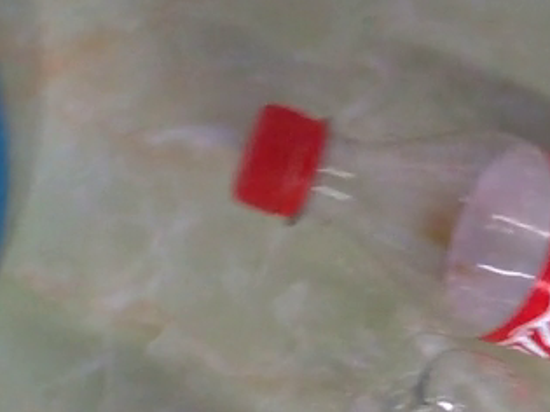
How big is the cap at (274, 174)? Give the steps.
Physical span ≈ 2.8 cm
Endpoints: (263, 210), (296, 111)
Span in the image = √((296 − 263)² + (210 − 111)²) = 104 px
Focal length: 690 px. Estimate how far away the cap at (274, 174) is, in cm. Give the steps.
Depth = focal length × physical span / span in the image = 690 × 2.8 / 104 = 18.6 cm
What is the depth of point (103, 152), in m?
0.209
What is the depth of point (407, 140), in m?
0.237
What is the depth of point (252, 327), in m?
0.223
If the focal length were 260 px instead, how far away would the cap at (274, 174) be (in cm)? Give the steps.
Depth = focal length × physical span / span in the image = 260 × 2.8 / 104 = 7.0 cm
